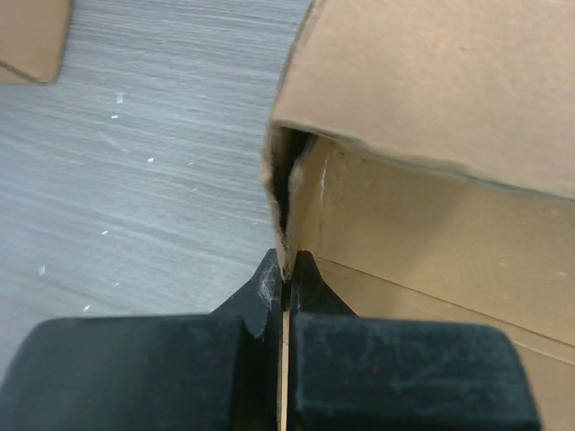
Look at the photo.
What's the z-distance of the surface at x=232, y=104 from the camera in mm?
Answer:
approximately 288 millimetres
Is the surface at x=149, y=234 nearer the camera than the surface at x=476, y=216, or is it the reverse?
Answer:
the surface at x=476, y=216
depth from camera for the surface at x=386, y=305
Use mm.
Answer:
approximately 241 millimetres
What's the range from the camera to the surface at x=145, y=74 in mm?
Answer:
approximately 307 millimetres
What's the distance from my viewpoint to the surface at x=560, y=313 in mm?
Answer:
approximately 225 millimetres
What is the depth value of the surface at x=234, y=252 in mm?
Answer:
approximately 274 millimetres
